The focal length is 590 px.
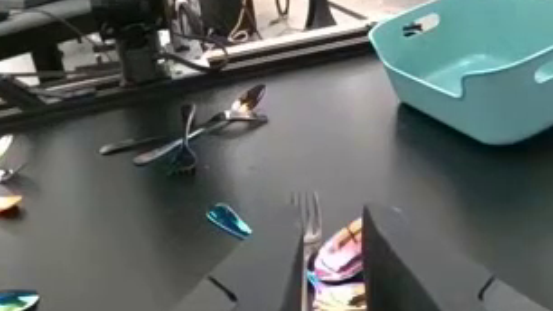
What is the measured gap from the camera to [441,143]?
0.524 metres

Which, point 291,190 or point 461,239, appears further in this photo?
point 291,190

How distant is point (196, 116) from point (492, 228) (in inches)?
14.41

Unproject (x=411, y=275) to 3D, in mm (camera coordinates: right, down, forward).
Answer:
(17, 15, 77)

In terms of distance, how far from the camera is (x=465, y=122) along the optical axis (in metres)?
0.509

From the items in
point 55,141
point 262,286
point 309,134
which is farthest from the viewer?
point 55,141

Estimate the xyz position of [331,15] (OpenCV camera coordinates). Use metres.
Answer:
(0.359, -0.915, 3.798)

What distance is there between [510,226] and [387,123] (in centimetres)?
20.1

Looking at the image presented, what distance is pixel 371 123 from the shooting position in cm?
58.4

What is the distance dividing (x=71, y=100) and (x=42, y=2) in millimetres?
466

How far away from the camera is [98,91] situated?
29.25 inches

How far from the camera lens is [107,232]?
0.468 meters

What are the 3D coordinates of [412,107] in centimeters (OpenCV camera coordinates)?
(14.0, -5.0, 60.3)

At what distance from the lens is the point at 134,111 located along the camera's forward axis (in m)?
0.712

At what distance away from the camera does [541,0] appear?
1.814 ft

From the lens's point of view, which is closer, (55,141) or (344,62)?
(55,141)

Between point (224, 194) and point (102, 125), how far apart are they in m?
0.255

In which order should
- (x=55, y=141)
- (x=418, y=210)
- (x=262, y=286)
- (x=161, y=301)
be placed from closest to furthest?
(x=262, y=286)
(x=161, y=301)
(x=418, y=210)
(x=55, y=141)

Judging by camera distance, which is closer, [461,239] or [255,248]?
[255,248]

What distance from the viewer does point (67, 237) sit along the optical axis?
468 millimetres

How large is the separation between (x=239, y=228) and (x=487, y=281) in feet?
1.239

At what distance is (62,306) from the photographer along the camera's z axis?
39.2cm

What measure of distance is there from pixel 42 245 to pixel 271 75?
1.272 ft
